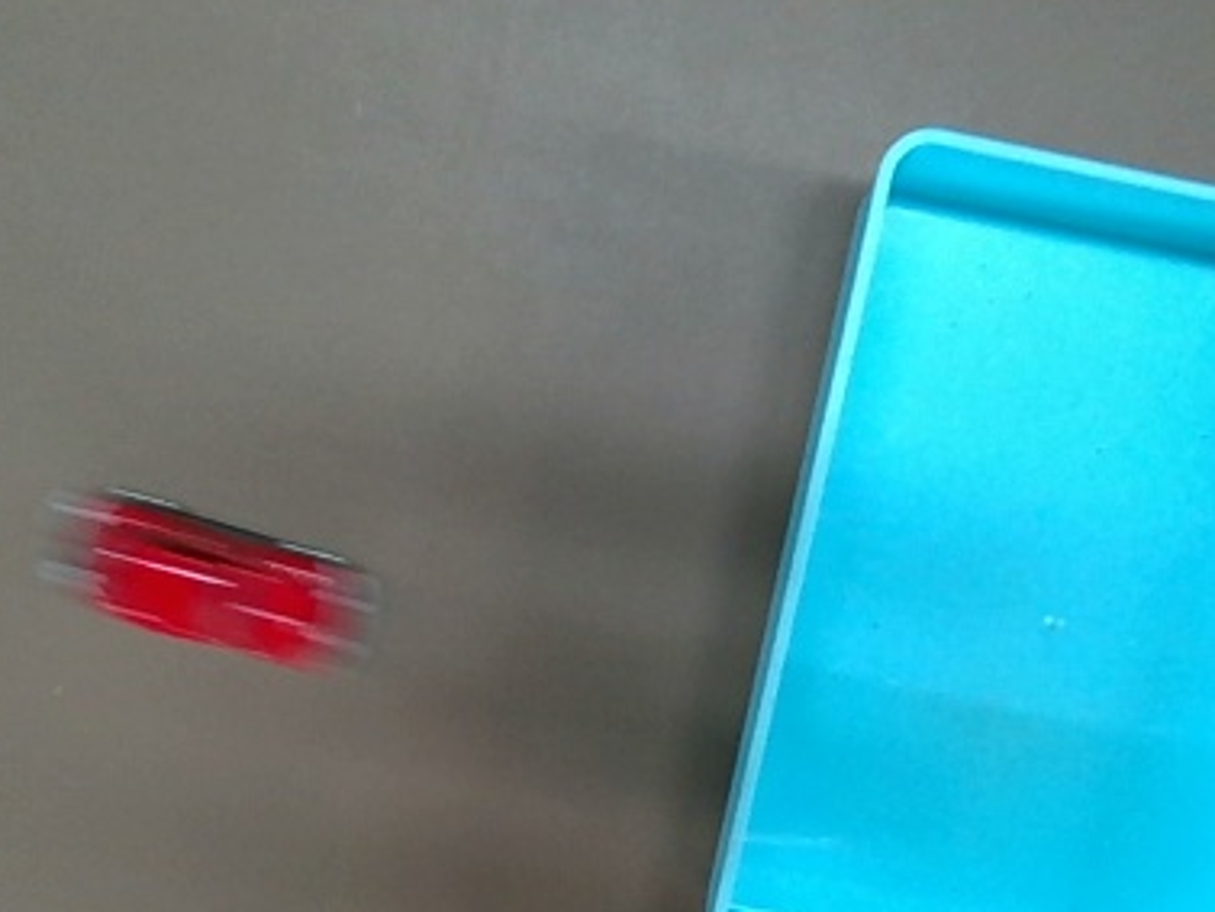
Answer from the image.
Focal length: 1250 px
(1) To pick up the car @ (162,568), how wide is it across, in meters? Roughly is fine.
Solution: roughly 0.05 meters
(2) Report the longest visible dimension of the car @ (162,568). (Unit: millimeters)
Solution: It's about 134 millimeters long.
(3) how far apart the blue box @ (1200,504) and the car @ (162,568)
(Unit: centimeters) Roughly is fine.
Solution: Around 41 centimeters, point to point.
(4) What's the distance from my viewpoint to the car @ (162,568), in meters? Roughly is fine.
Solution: I'd estimate 0.50 meters.
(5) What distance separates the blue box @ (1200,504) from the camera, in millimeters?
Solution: I'd say 484 millimeters.
